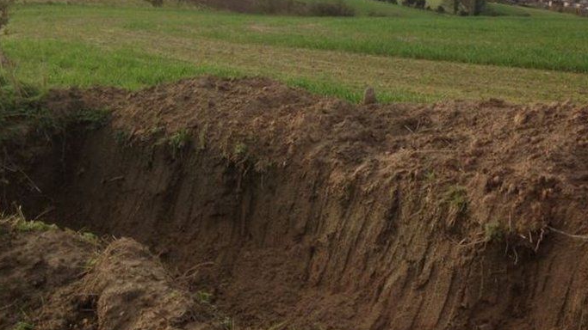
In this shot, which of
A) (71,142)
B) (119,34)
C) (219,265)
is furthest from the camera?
(119,34)

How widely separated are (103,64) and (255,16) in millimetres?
22825

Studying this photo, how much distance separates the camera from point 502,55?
843 inches

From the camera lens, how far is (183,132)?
764cm

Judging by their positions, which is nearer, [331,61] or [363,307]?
[363,307]

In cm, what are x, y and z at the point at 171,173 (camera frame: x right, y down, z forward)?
(-123, 8, 767)

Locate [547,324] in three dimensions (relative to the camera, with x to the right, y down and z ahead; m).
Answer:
(1.68, 1.06, 4.96)

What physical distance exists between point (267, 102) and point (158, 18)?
24.4 metres

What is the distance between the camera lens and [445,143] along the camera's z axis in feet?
21.3

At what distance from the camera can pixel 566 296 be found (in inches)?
194

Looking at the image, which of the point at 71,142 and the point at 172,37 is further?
the point at 172,37

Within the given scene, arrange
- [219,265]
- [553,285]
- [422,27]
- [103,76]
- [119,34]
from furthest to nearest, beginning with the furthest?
[422,27]
[119,34]
[103,76]
[219,265]
[553,285]

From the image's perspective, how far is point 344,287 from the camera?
600cm

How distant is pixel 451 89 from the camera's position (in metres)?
15.6

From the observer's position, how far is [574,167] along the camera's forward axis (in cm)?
555

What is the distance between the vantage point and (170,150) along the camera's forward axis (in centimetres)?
771

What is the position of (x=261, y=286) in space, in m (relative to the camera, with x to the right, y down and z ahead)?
(-0.27, 1.01, 6.33)

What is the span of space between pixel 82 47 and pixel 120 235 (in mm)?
10550

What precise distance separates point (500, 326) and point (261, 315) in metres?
1.93

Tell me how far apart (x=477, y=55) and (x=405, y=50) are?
2.31m

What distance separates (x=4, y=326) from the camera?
4757 mm

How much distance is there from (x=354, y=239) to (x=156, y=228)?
2379mm

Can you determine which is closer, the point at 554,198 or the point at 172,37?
the point at 554,198
